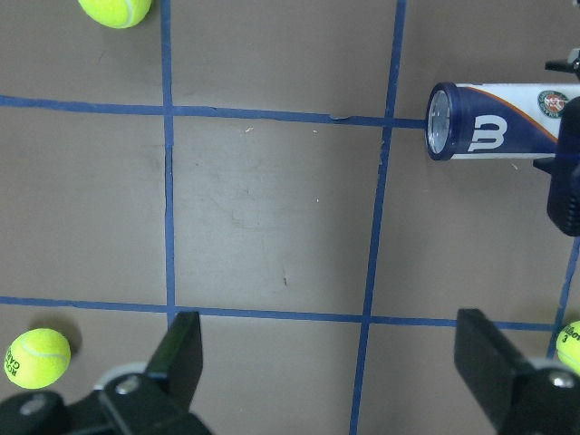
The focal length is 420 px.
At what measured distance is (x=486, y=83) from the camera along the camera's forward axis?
0.450 metres

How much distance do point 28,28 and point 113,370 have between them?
399 millimetres

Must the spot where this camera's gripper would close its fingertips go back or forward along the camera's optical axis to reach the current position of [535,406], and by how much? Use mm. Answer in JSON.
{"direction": "back", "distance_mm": 71}

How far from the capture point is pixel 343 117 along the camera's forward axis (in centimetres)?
45.6

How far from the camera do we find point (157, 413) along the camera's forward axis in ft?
0.281

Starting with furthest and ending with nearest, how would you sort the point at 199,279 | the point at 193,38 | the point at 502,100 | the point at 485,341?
the point at 199,279, the point at 193,38, the point at 502,100, the point at 485,341

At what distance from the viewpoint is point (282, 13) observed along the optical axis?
430mm

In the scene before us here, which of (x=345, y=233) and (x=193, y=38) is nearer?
(x=193, y=38)

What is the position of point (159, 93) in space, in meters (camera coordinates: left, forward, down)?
(0.145, 0.447, -0.129)

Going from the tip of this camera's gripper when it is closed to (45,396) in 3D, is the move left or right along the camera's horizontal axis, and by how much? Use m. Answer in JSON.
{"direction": "left", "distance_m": 0.068}

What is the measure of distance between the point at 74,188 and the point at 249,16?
267 millimetres

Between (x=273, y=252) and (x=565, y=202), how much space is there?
0.308 m

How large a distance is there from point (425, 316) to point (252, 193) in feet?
0.845

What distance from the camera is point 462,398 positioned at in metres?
0.547

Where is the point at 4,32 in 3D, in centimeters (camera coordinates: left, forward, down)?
(29.9, 43.0, -18.8)

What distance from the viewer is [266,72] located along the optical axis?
0.443 m

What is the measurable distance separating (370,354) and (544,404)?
461 millimetres

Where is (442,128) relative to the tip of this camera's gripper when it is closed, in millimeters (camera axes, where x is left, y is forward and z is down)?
(-134, 266, -127)

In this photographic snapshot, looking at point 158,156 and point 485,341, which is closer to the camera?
point 485,341

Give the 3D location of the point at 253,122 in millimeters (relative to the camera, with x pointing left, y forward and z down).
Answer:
(47, 456, -101)

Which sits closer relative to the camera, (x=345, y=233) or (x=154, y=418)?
(x=154, y=418)

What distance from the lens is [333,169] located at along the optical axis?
470 mm

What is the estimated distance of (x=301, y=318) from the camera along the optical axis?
0.515 m

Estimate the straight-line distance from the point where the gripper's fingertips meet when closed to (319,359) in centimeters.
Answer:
39.6

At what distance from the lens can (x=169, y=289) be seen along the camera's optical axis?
0.503 metres

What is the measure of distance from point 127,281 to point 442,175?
384 millimetres

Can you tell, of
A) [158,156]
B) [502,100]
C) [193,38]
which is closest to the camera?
[502,100]
